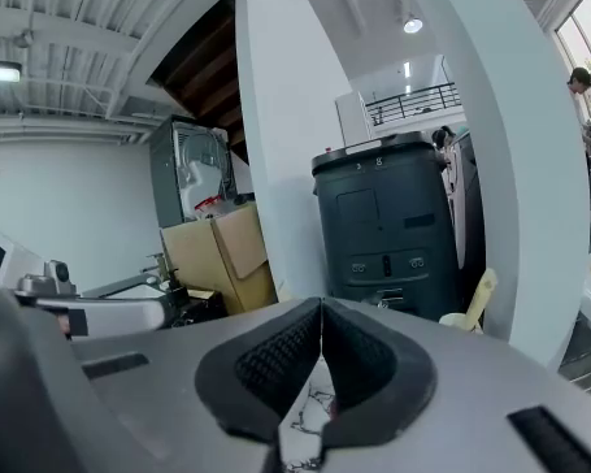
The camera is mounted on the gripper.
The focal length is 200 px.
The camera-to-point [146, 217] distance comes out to 105.1 inches.
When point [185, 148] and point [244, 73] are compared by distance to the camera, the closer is point [244, 73].
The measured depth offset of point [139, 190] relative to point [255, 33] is 74.0 inches.
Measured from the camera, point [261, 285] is 35.6 inches away.
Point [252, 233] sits 33.6 inches from the camera.
